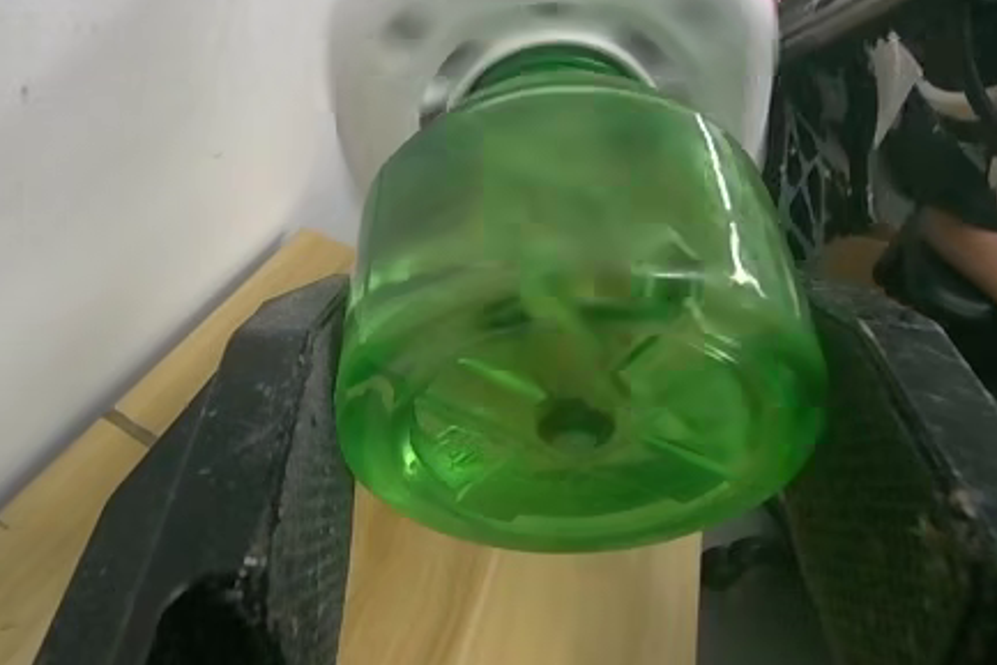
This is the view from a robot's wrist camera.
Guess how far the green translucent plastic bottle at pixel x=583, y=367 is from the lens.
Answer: 2.9 inches
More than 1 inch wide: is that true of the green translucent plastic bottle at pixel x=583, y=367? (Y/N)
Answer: Y
